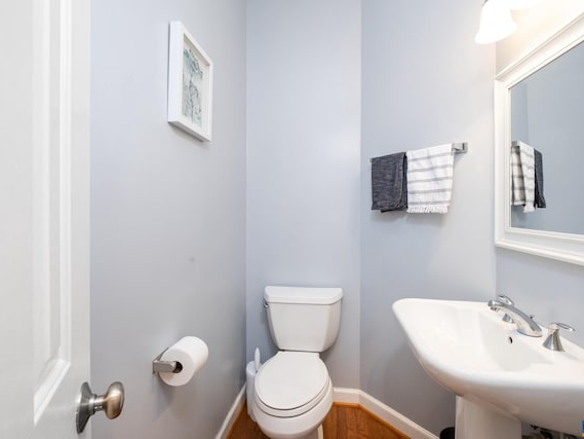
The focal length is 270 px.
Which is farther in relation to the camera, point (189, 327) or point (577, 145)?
point (189, 327)

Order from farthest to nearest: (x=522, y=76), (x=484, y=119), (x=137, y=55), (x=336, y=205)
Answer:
(x=336, y=205) > (x=484, y=119) > (x=522, y=76) > (x=137, y=55)

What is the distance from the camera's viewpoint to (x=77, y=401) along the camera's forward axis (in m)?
0.41

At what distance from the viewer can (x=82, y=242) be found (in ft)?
1.41

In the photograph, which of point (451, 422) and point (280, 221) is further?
point (280, 221)

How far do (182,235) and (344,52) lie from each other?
1535 mm

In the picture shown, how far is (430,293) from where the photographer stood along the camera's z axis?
1.38 meters

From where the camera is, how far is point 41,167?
33 centimetres

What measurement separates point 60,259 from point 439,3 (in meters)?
1.82

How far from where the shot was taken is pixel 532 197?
100cm

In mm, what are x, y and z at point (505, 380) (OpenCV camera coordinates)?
(485, 366, 618)

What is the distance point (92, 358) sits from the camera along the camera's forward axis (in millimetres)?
640

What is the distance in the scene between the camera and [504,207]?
1116 millimetres

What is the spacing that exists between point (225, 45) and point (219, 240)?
102 cm

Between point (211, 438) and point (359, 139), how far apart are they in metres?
1.80

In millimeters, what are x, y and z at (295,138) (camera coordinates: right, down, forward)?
(20, -535, 1787)

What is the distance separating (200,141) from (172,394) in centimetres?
98

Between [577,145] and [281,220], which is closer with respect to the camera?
[577,145]

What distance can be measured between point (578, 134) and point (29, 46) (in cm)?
126

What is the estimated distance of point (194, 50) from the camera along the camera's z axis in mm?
1055

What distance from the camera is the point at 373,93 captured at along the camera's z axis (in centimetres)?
166

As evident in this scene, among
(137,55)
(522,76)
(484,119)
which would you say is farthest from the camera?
(484,119)

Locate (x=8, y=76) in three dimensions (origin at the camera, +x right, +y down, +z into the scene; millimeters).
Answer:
(-266, -134, 255)
